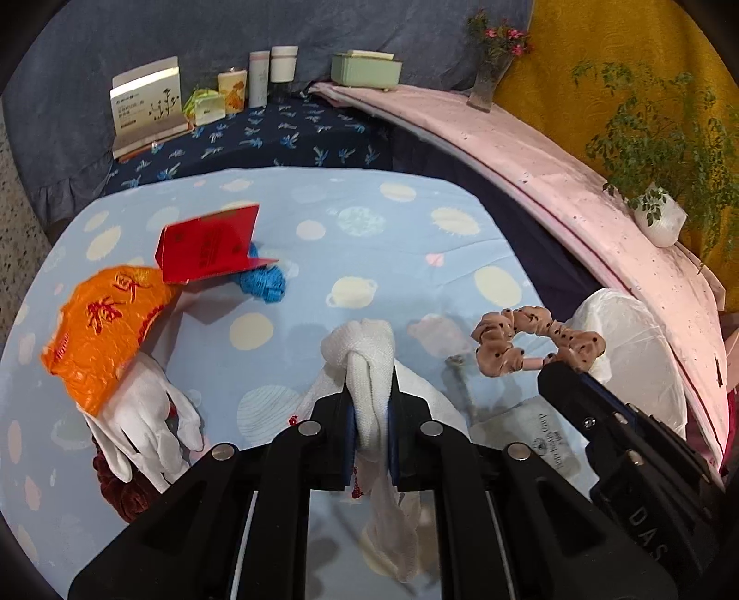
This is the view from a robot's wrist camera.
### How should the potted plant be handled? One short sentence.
Hold it by its white pot and keep it upright, without pulling on the leaves.

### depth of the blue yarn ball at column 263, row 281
Roughly 8.2 inches from the viewpoint.

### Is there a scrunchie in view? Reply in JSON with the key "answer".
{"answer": "yes"}

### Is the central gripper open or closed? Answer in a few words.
Closed on white fabric

